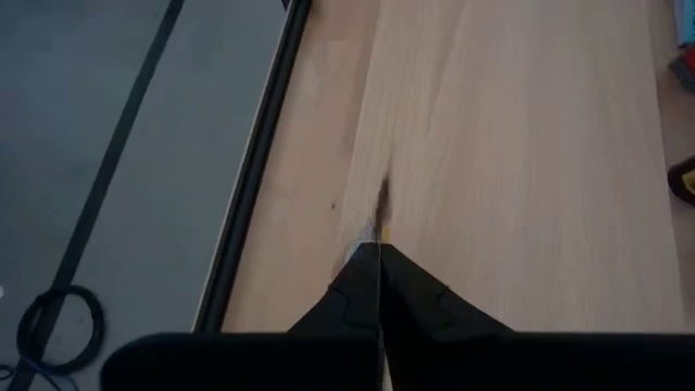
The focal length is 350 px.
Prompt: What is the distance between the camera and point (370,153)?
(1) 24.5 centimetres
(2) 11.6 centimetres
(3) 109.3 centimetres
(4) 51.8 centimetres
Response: 1

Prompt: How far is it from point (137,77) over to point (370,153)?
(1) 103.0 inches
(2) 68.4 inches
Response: 2

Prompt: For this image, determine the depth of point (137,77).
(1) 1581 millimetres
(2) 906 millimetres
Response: 1

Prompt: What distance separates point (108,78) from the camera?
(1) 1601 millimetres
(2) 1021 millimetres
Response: 1

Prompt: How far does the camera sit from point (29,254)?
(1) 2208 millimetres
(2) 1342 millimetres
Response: 2

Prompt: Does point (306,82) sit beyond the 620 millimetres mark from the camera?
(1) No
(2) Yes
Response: 1

